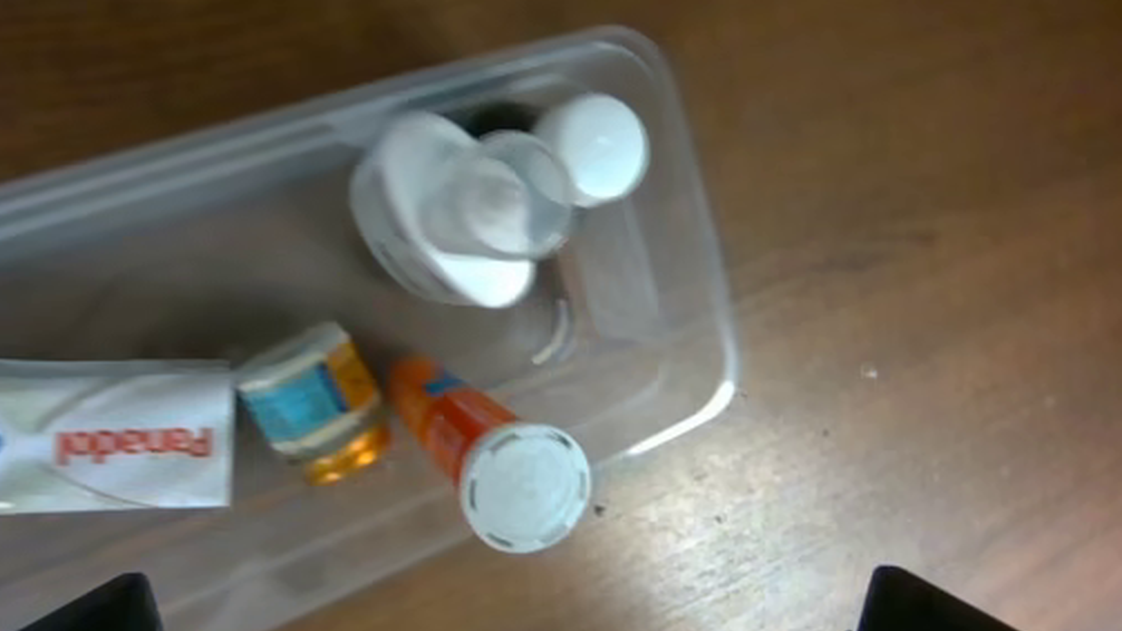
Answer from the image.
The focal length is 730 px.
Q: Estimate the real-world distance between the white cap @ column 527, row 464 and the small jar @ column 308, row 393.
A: 10.8 cm
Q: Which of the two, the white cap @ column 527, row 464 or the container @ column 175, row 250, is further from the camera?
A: the container
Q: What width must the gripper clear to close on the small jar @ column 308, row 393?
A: 4.4 cm
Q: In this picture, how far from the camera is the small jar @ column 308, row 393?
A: 25.9 cm
